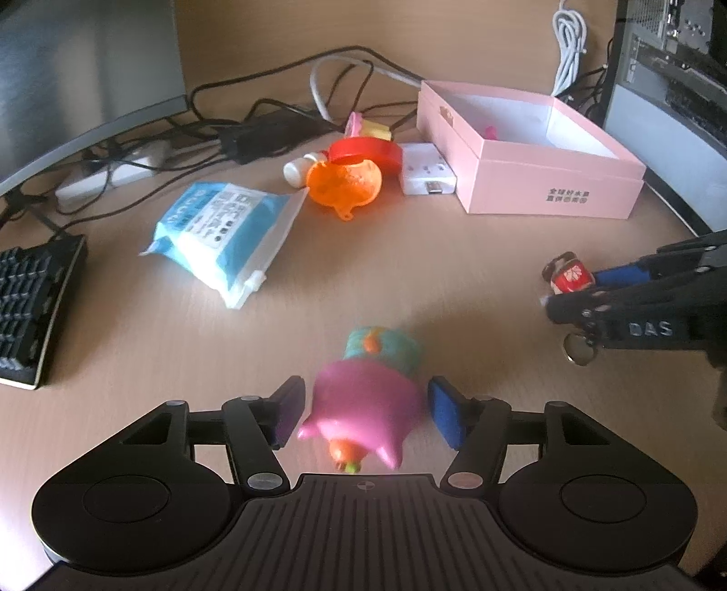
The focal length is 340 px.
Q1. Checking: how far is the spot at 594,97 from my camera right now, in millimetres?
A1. It's 355 millimetres away.

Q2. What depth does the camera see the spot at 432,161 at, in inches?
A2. Maybe 11.6 inches.

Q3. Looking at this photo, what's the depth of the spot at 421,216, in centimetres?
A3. Looks like 26.8 centimetres.

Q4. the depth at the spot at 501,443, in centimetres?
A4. That's 7.5 centimetres.

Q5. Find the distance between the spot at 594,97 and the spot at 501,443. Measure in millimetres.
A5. Roughly 542 millimetres in a straight line.

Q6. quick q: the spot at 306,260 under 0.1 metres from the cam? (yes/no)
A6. no

